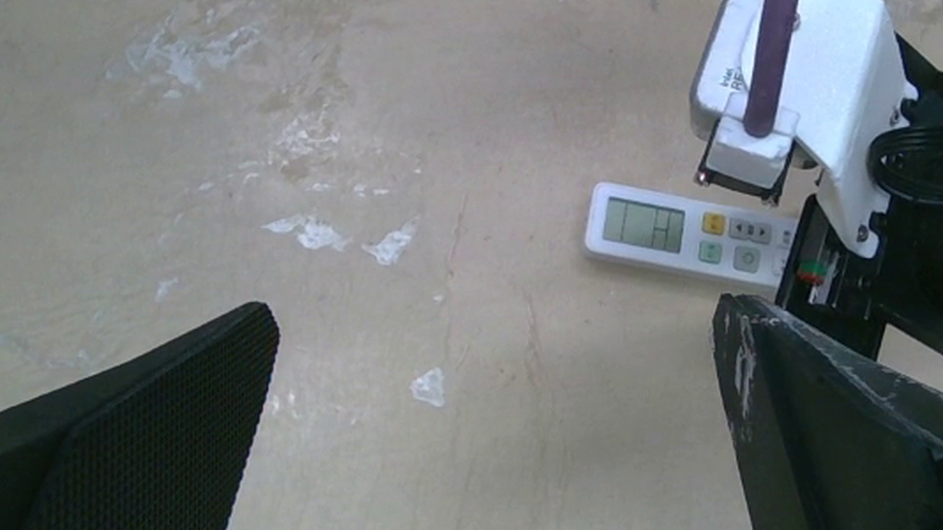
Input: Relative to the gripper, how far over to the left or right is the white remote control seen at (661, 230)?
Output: 0.064 metres to the right
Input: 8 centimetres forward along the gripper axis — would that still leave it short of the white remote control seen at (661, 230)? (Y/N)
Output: Y
